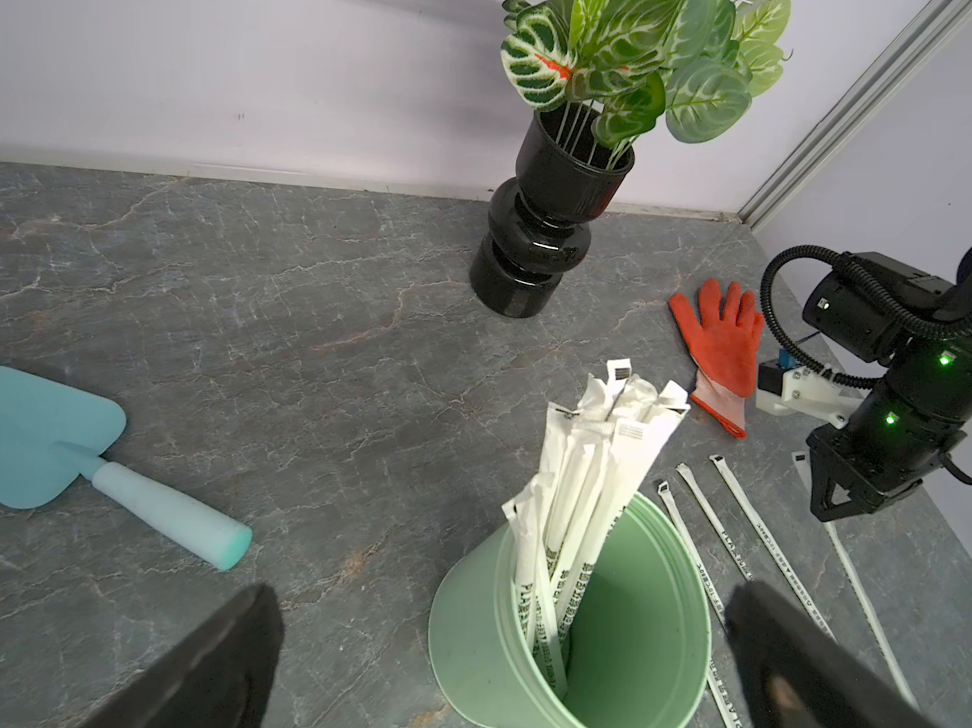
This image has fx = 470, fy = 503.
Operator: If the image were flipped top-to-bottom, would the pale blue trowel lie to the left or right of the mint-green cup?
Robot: Left
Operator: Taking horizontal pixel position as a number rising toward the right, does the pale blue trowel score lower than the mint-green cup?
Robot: Yes
